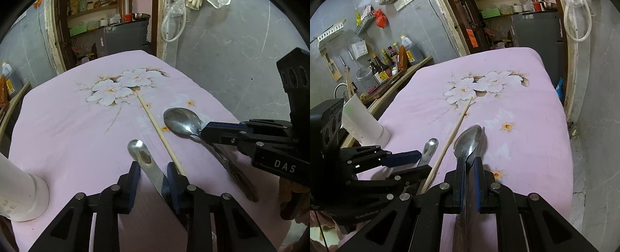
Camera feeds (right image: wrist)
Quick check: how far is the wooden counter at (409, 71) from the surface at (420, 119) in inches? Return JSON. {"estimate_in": 23.7}
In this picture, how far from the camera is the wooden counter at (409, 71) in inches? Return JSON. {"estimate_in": 27.1}
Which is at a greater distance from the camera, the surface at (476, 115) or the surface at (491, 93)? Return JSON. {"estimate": "surface at (491, 93)"}
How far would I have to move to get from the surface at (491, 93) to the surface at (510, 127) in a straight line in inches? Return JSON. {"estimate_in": 3.7}
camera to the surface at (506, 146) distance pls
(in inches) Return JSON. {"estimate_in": 5.4}
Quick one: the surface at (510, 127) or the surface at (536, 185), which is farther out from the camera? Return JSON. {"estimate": "surface at (510, 127)"}
